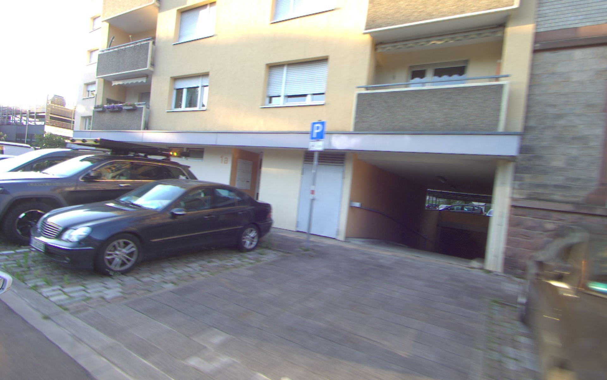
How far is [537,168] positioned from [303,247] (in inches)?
214

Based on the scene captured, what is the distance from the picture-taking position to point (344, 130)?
899 centimetres

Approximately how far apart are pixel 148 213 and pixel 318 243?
450 cm

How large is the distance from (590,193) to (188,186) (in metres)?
7.95

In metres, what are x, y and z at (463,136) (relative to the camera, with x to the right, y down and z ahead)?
(3.48, -1.31, 6.82)

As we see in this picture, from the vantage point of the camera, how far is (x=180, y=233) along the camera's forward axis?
5.31m

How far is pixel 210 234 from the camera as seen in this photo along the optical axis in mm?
5902

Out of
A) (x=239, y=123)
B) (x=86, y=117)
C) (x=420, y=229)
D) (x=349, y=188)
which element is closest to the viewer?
(x=349, y=188)

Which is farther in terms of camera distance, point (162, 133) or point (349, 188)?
point (162, 133)

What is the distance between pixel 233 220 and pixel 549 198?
21.8ft

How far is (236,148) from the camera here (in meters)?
11.5

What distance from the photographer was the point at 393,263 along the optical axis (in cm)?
693

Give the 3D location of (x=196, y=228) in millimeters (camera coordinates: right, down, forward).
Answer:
(-1962, 517, 5636)

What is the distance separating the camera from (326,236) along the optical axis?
9.31m

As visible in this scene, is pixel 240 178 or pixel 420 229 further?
pixel 420 229

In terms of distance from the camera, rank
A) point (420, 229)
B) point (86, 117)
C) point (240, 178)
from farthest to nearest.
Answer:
point (86, 117)
point (420, 229)
point (240, 178)

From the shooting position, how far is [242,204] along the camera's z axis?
669 centimetres

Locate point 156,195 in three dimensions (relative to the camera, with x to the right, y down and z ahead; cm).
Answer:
(-264, -5, 552)

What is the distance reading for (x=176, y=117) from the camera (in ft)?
42.6

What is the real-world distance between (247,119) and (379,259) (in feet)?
21.8

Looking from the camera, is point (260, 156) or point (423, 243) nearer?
point (260, 156)

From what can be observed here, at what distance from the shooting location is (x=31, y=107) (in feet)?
147

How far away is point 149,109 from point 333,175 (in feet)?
31.6
